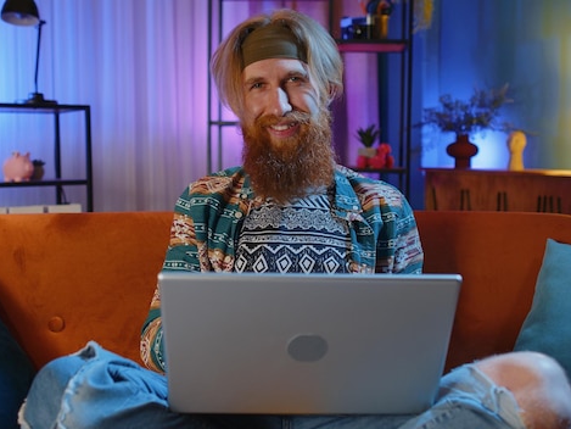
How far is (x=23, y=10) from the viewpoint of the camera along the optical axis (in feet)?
12.6

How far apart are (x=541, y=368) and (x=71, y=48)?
13.4 feet

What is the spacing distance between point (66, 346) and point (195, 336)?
77 centimetres

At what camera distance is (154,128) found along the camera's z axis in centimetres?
476

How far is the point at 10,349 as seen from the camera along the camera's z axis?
149 cm

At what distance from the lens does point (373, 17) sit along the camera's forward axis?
13.9 ft

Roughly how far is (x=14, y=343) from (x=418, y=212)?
928 millimetres

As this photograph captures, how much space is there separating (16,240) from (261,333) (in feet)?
2.91

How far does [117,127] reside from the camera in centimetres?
468

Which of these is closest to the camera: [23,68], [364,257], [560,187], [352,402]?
[352,402]

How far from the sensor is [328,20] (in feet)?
16.4

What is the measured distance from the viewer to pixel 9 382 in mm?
1436

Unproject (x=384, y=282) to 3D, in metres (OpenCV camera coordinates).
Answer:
(0.12, 0.08, 0.90)

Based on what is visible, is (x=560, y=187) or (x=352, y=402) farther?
(x=560, y=187)

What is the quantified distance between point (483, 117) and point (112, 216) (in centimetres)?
293

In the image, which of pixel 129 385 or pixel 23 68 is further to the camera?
pixel 23 68

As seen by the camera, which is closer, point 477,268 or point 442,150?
point 477,268

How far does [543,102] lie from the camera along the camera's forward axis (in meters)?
3.88

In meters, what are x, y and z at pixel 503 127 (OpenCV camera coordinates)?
(1.23, -0.49, 4.17)

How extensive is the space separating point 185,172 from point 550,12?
2402mm

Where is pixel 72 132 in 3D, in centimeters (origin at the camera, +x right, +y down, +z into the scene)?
(-130, -50, 453)

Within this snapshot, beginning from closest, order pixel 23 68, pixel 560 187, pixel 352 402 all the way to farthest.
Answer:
1. pixel 352 402
2. pixel 560 187
3. pixel 23 68

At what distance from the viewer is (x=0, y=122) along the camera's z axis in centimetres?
432
